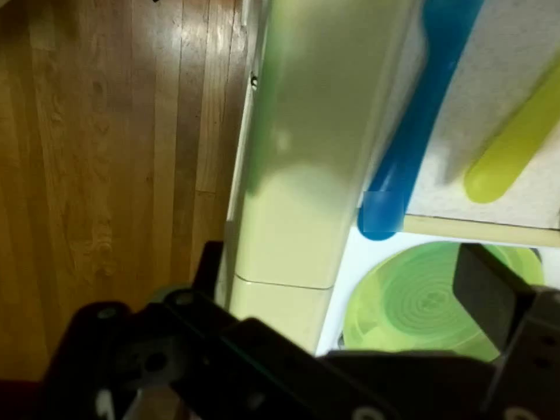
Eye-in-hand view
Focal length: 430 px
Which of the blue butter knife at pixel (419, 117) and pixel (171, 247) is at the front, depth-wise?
Looks like the blue butter knife at pixel (419, 117).
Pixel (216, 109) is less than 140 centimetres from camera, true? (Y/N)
Y
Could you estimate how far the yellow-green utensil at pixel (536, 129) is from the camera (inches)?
I'd estimate 8.1 inches.
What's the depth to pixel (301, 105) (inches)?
The camera is 7.2 inches from pixel (301, 105).
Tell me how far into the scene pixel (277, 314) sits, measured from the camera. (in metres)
It's 0.239 metres away.
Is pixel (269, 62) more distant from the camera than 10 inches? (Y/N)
N
